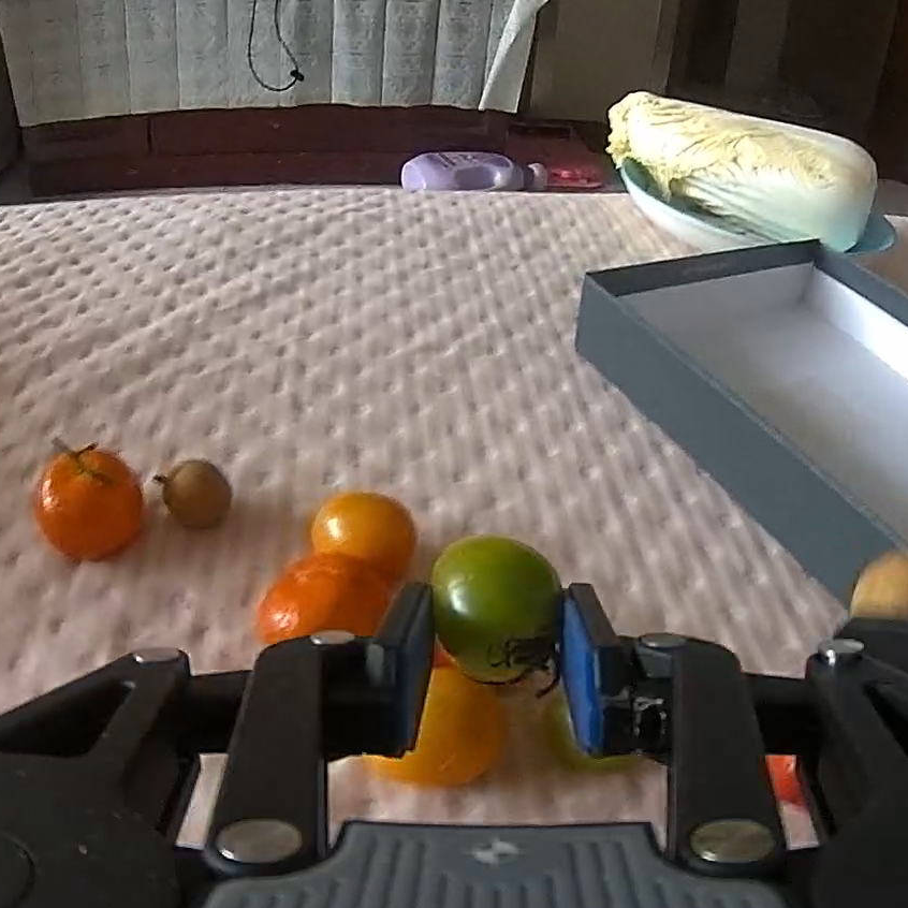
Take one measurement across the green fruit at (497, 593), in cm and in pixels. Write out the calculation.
Actual size ≈ 2.9 cm
Edge pixels: (497, 536), (497, 685)
Apparent size = 685 - 536 = 149 px
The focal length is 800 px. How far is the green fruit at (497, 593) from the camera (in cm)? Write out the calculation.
Distance from the camera = focal length × actual size / apparent size = 800 × 2.9 / 149 = 15.6 cm
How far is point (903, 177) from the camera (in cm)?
247.7
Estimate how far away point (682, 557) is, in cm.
28.4
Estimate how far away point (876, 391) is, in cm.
38.8
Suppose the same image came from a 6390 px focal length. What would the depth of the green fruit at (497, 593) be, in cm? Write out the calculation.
Distance from the camera = focal length × actual size / apparent size = 6390 × 2.9 / 149 = 124.4 cm
